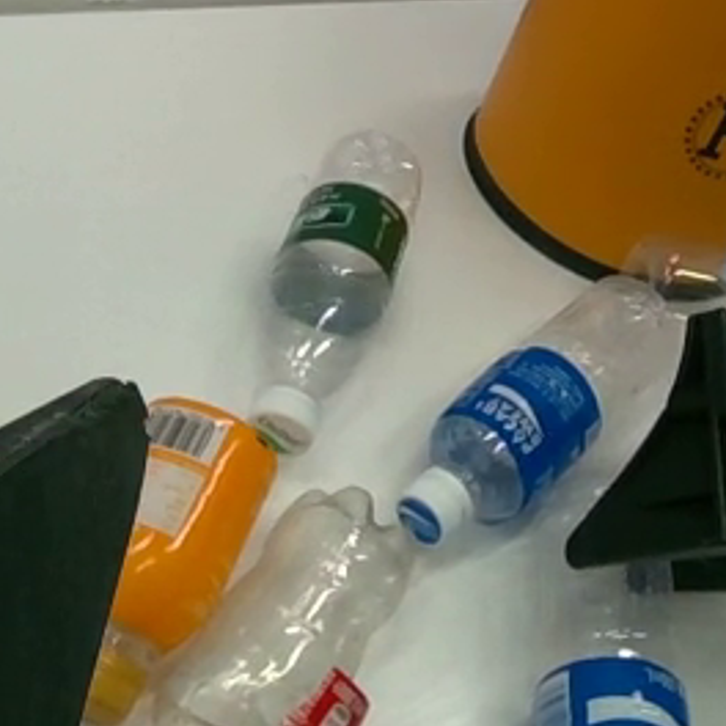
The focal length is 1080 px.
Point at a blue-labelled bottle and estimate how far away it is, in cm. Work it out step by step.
Pixel: (540, 405)
Opposite edges: (491, 368), (576, 457)
Size in pixels = sqrt((576 - 491)^2 + (457 - 368)^2) = 123 px
True size: about 6.0 cm
Distance from the camera = focal length * true size / size in pixels = 1080 * 6.0 / 123 = 52.7 cm
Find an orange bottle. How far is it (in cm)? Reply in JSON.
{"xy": [210, 466], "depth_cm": 41.5}
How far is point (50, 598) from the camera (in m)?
0.115
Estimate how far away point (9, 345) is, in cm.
50.6
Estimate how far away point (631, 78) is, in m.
0.630
